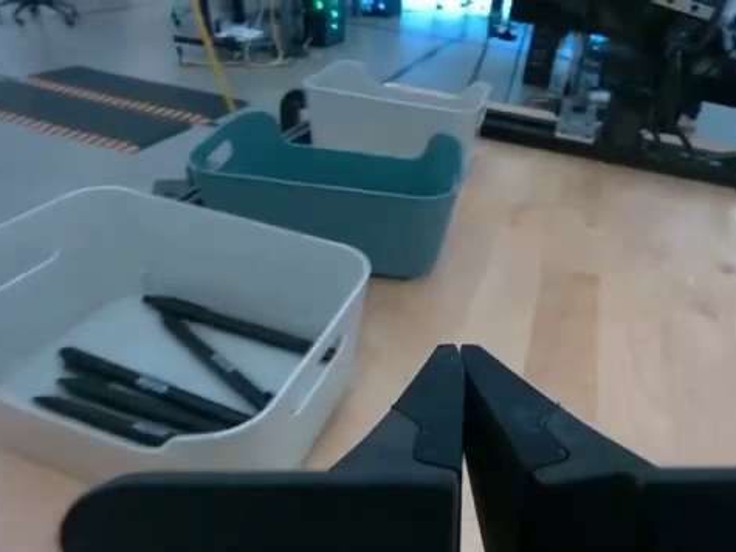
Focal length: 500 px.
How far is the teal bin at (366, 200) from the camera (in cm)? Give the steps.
Real size ~ 17.9 cm
Opposite edges: (192, 178), (451, 209)
Size in pixels = sqrt((451 - 192)**2 + (209 - 178)**2) = 261 px
Distance from the camera = focal length * real size / size in pixels = 500 * 17.9 / 261 = 34.3 cm
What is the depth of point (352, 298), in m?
0.242
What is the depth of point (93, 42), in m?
4.055
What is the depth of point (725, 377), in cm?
33.5
